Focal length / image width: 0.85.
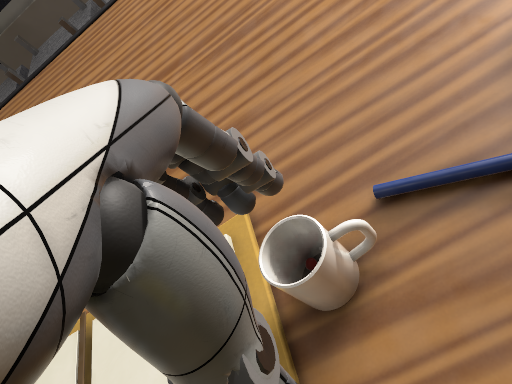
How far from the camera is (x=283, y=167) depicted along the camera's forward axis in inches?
23.86

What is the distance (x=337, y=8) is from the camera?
70.9cm

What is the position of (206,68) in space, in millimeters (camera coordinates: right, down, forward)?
(-97, -242, 858)

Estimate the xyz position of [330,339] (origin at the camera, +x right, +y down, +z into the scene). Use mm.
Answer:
(76, 151, 449)

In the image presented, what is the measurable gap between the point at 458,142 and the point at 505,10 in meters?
0.19

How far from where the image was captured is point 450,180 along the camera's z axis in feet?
1.46

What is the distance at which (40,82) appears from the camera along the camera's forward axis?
143.4 centimetres

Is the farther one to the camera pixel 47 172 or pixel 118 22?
pixel 118 22

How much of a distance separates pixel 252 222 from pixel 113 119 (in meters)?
0.50

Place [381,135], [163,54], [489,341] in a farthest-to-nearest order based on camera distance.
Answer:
[163,54] > [381,135] > [489,341]

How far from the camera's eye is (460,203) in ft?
1.44

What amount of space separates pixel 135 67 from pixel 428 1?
0.70 metres

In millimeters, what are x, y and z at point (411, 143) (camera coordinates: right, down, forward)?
(180, -56, 506)

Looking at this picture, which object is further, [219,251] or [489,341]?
[489,341]

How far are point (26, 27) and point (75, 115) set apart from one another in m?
3.75

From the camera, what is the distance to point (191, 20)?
3.288 feet

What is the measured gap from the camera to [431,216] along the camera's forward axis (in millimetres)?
450

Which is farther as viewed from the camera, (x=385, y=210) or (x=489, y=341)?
(x=385, y=210)

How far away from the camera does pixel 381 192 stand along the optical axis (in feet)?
1.58

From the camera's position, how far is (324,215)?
52.7 cm

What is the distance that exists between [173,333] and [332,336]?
38.9cm

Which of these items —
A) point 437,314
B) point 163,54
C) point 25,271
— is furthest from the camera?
point 163,54

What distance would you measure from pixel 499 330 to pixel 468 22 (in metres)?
0.38
